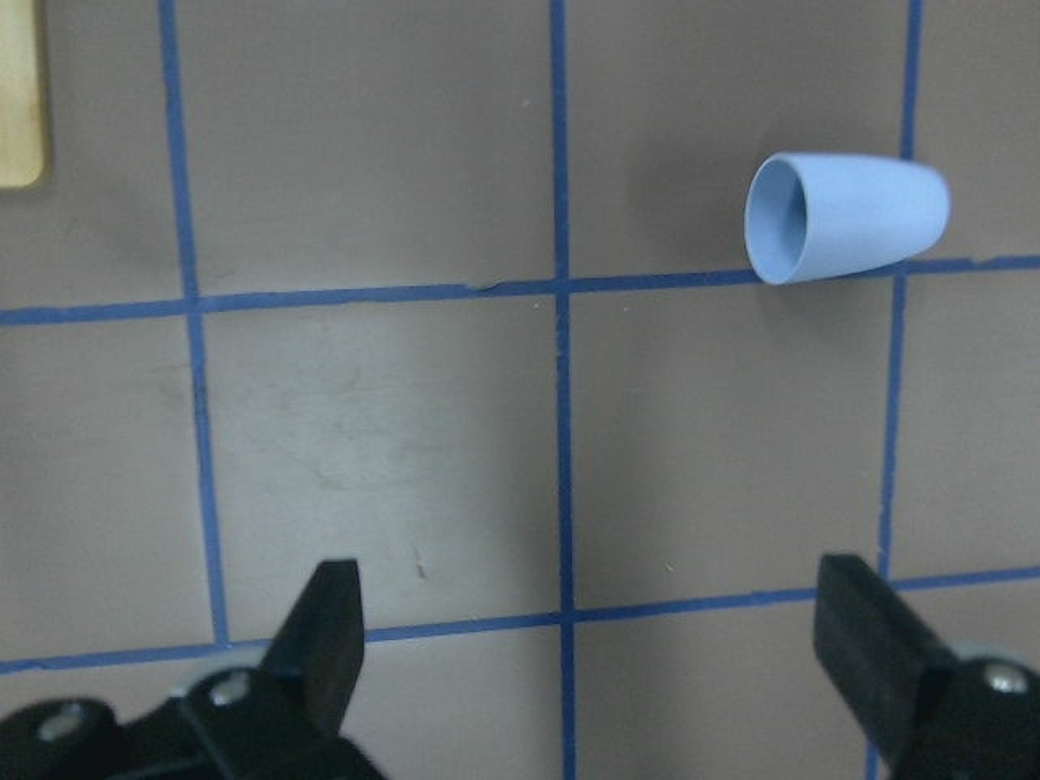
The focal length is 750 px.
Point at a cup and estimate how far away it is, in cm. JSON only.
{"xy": [824, 215], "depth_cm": 43.6}
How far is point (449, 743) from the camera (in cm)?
49.3
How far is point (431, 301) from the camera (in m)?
0.465
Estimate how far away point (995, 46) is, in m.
0.538
